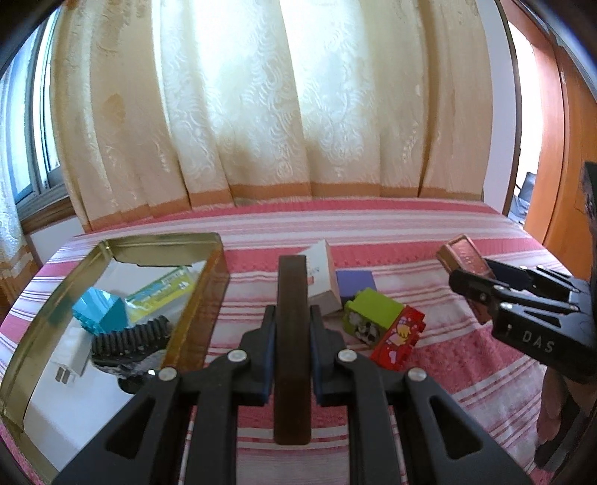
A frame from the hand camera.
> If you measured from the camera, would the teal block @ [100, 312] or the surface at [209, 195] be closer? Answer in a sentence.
Measured from the camera, the closer of the teal block @ [100, 312] and the surface at [209, 195] is the teal block @ [100, 312].
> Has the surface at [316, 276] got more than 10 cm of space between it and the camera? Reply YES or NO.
YES
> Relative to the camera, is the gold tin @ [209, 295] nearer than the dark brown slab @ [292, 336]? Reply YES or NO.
NO
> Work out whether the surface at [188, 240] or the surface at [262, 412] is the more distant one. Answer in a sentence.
Comparing how far the surface at [188, 240] and the surface at [262, 412] are from the camera, the farther is the surface at [188, 240].
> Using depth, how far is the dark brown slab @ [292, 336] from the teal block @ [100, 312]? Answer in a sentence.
In the real scene, the dark brown slab @ [292, 336] and the teal block @ [100, 312] are separated by 18.9 cm, point to point.
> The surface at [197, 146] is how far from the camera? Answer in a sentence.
Looking through the camera, the surface at [197, 146] is about 35.0 cm away.
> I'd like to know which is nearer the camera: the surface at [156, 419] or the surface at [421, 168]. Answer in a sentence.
Comparing how far the surface at [156, 419] and the surface at [421, 168] are from the camera, the nearer is the surface at [156, 419].
